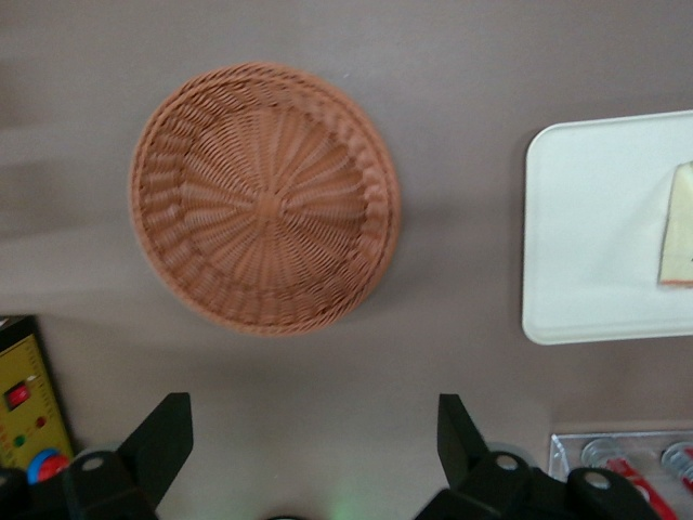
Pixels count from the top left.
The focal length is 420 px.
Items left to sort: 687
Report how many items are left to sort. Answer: 687 items
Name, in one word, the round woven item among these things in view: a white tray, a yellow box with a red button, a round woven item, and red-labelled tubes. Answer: Basket
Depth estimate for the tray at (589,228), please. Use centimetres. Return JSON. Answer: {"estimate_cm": 48.8}
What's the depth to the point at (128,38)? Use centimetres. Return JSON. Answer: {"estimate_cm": 45.3}
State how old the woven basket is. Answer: The photo can't show how old the basket is.
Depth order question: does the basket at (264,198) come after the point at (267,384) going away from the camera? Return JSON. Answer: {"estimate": false}
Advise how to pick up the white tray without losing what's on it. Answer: Keep the tray level and lift it slowly so the item on top doesn't slide off.
